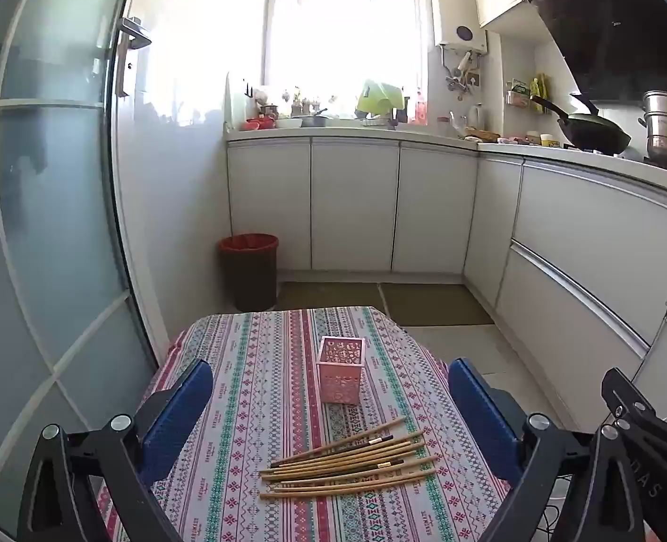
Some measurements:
<question>Of point (x=479, y=482) and point (x=463, y=55), which has the smaller depth?</question>
<answer>Point (x=479, y=482).</answer>
<question>Is point (x=475, y=181) less than 0.8 metres away from where the picture was taken? (Y/N)</question>
<answer>N.</answer>
<question>Depth to point (x=128, y=379), please.</question>
<answer>0.45 metres.</answer>
<question>hey which is further back, point (x=459, y=492) or point (x=385, y=275)</question>
<answer>Point (x=385, y=275).</answer>
